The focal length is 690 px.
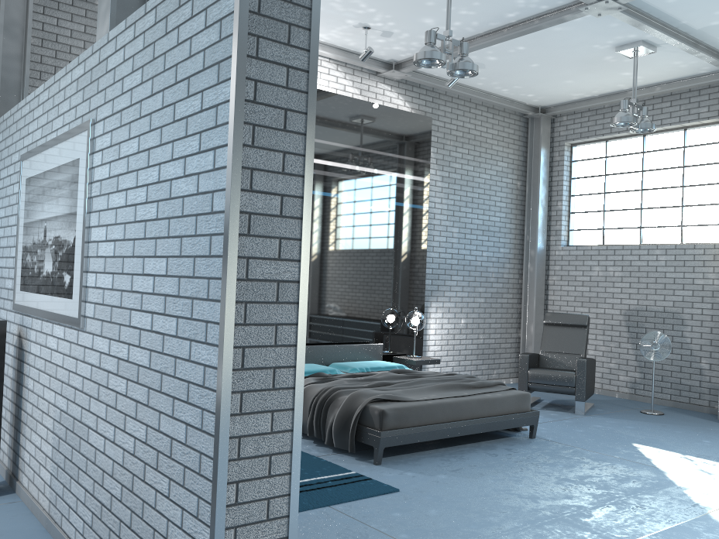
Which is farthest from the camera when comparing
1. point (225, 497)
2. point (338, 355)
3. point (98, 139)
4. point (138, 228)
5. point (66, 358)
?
point (338, 355)

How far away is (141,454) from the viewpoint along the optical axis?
105 inches

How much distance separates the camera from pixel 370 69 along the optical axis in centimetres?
807

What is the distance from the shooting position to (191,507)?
7.53 ft

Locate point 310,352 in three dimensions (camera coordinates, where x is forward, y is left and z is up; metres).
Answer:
(7.43, 0.53, -0.90)

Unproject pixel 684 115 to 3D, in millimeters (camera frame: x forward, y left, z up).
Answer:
(8492, -4020, 1902)

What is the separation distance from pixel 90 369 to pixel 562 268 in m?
7.80

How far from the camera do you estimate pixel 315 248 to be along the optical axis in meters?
7.63

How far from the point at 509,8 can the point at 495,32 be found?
58 cm

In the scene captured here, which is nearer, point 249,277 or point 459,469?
point 249,277

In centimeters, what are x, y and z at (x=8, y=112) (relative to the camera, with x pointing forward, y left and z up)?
(493, 252, 113)

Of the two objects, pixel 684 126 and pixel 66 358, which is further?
pixel 684 126

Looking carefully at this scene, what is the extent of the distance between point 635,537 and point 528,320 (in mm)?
6192

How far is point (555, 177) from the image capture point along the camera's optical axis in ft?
32.7

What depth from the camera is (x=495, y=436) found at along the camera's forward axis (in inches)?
251

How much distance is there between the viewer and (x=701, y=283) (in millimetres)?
8237

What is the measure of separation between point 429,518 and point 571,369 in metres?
4.65

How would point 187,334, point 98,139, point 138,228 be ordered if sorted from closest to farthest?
point 187,334 < point 138,228 < point 98,139

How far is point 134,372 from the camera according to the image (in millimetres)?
2762

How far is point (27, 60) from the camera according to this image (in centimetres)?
566

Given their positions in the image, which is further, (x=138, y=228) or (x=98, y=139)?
(x=98, y=139)

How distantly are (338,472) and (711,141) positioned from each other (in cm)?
643

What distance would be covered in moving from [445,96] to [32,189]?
6.05 meters
